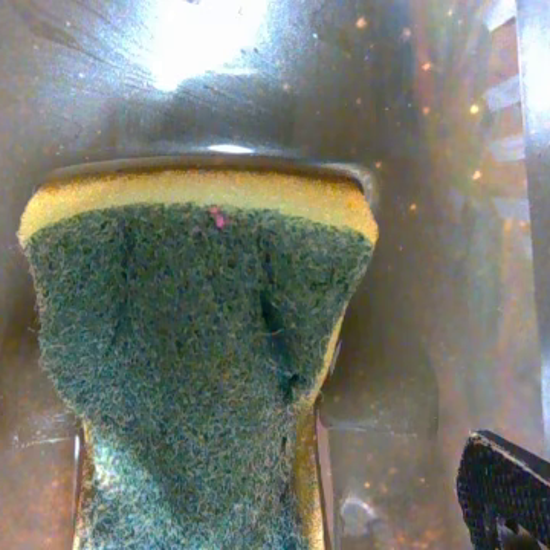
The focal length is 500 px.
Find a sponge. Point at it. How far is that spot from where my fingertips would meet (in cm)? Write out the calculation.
Where the fingertips would meet: at (217, 455), depth ≈ 9.5 cm
Sponge: at (197, 265), depth ≈ 8.0 cm
Ahead = object depth − fingertip depth = 8.0 − 9.5 = -1.5 cm
Right of the fingertips ≈ -0.3 cm
Down from the fingertips ≈ -3.6 cm
Straight-line distance = √(ahead² + right² + down²) = √((-1.5)² + (-0.3)² + (-3.6)²) = 3.9 cm
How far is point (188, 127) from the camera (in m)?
0.088
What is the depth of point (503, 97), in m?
0.088
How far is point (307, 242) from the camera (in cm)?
7.8
